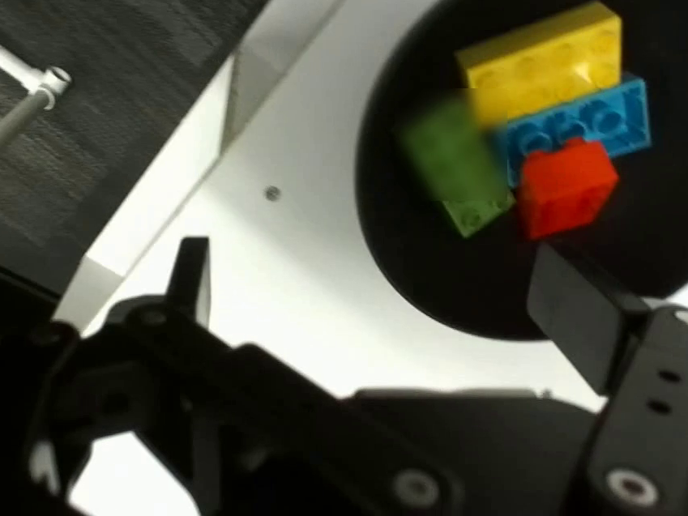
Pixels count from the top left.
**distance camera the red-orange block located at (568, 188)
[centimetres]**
25.6cm

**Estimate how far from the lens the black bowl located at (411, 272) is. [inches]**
10.8in

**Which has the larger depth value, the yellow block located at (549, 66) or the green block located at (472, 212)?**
the green block

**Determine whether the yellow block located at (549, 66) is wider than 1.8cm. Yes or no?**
yes

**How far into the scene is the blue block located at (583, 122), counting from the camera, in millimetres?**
262mm

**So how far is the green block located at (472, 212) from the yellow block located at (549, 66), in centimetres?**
7.3cm

